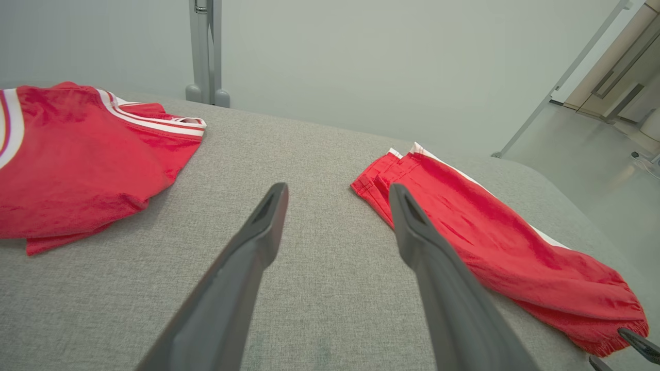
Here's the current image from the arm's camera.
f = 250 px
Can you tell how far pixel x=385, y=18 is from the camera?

That's 0.580 m.

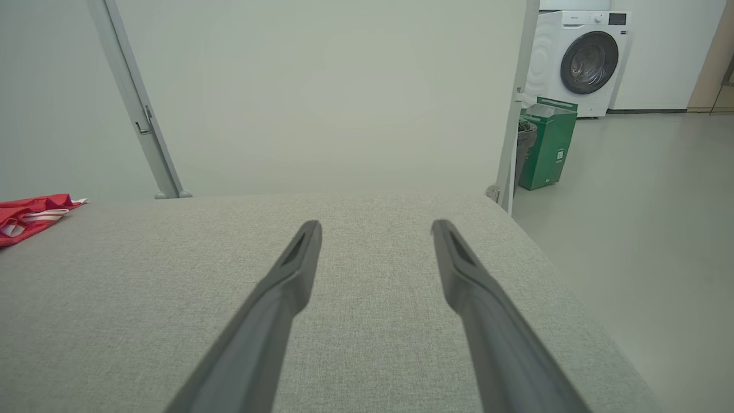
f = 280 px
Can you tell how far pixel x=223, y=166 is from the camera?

That's 0.806 m.

